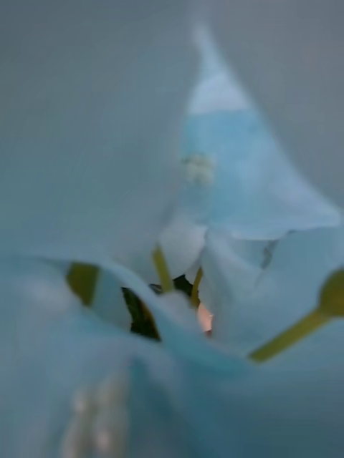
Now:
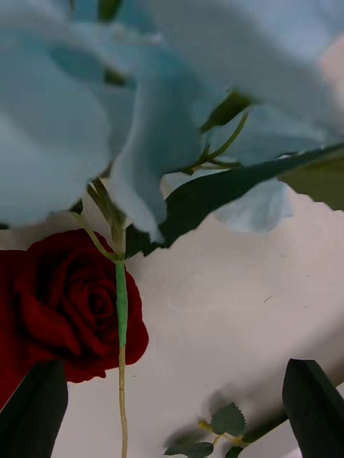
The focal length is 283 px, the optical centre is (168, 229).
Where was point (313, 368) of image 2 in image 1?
out of view
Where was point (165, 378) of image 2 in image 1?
out of view
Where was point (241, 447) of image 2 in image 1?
out of view
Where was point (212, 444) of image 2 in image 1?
out of view
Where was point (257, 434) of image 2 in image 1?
out of view
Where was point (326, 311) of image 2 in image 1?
out of view
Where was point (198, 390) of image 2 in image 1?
out of view
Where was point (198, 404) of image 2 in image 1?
out of view
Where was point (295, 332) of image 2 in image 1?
out of view
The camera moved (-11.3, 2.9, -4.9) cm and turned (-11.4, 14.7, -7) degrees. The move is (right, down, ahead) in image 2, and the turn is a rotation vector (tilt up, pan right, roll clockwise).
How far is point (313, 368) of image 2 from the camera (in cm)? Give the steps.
In image 1: out of view, so can't triangulate
Depth by eye ≈ 9.5 cm
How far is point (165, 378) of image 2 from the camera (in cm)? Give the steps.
In image 1: out of view, so can't triangulate
Depth by eye ≈ 21.9 cm
